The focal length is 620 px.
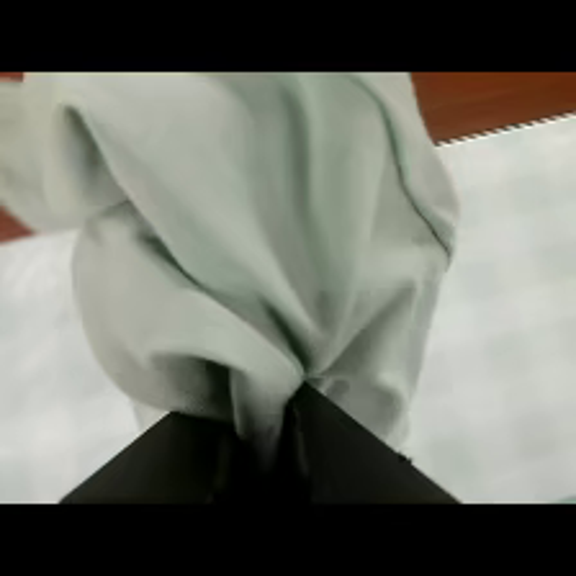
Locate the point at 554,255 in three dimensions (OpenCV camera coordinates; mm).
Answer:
(283, -42, 612)

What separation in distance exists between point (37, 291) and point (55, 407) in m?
0.119

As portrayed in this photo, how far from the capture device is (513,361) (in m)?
0.582

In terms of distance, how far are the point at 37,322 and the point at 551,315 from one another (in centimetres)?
49.9

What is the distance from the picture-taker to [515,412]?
0.568m

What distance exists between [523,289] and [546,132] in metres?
0.179

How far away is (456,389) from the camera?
1.887 ft

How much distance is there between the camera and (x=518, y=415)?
1.860ft

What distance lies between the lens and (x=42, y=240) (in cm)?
63.5

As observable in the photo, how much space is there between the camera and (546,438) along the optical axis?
1.839 feet

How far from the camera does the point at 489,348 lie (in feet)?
1.923

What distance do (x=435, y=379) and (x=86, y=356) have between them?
33.2 cm

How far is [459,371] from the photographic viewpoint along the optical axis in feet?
1.903

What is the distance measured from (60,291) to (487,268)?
0.423 meters

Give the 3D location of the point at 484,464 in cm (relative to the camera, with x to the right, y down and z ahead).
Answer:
(19.4, 14.9, 55.4)

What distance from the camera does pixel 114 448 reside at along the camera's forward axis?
0.565 meters

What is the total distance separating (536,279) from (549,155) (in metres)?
0.139

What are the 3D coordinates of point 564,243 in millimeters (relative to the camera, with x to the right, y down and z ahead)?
(295, -55, 616)
